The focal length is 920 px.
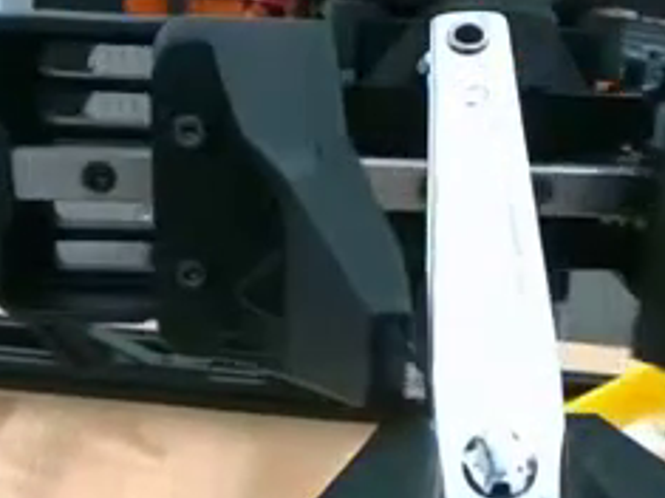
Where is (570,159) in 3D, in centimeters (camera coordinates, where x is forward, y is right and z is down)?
(18.0, 4.8, -1.8)

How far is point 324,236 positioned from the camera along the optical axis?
119 millimetres

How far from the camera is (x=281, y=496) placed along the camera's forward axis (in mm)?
483

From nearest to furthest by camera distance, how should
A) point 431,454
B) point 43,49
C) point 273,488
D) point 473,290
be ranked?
point 431,454 → point 473,290 → point 43,49 → point 273,488

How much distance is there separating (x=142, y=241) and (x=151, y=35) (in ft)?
0.137

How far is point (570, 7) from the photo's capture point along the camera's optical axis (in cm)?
19.3

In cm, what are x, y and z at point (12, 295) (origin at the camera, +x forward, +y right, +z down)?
(17.6, -6.0, 0.9)

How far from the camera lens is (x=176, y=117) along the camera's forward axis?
0.513ft

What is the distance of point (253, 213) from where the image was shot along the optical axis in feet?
0.526

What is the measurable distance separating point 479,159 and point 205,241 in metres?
0.054

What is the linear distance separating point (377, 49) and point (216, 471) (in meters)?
0.356

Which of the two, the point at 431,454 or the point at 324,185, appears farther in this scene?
the point at 324,185

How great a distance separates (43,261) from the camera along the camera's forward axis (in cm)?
18.1

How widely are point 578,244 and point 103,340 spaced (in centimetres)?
44.1

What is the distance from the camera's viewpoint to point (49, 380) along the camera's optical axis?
568 millimetres

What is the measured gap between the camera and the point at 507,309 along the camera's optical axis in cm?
11.3

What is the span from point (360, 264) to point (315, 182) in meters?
0.021

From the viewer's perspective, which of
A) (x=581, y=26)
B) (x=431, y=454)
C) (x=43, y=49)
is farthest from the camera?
(x=581, y=26)

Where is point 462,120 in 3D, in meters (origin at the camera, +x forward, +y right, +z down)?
(0.140, 0.020, -0.020)

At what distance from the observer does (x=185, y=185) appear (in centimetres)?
16.0

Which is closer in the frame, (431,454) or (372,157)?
(431,454)

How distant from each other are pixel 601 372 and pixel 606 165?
531 mm

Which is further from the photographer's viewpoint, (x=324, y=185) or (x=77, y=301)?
(x=77, y=301)
